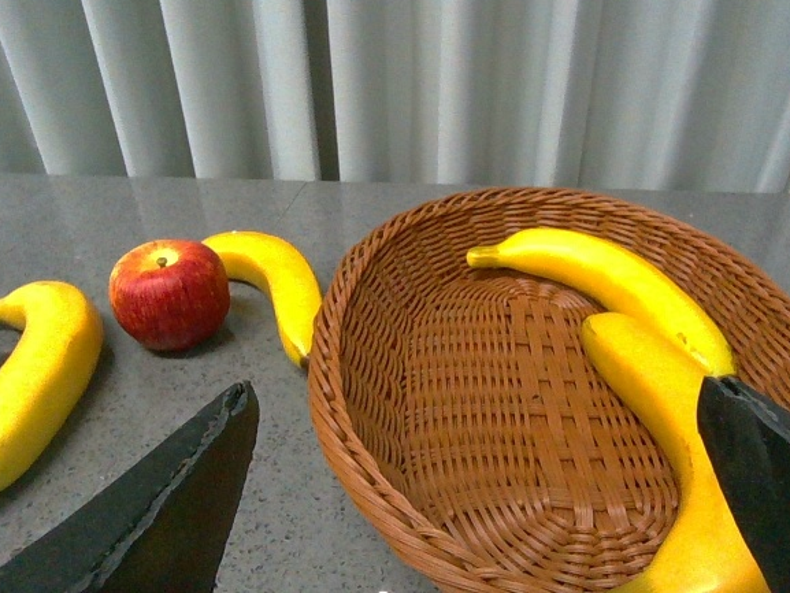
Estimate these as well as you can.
Only counting the approach direction, the twin basket at pixel (x=500, y=415) is forward of the fingertip plane by 5.5 in.
In the gripper frame, the vertical correction needed to align with the twin basket at pixel (x=500, y=415) is 5.7 in down.
Relative to my fingers, the twin basket at pixel (x=500, y=415) is on my right.
